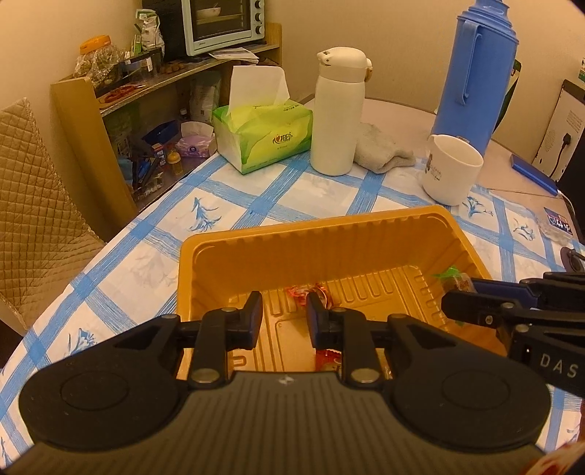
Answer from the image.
From where the picture was taken, the white mug seen at (x=452, y=168) is about 31.6cm away.
The actual distance between the spot at pixel (x=252, y=241) and the orange plastic tray seen at (x=318, y=234) is close to 6.0cm.
Looking at the green tissue box seen at (x=263, y=135) and the green snack seen at (x=453, y=278), what sits nearer the lens is the green snack.
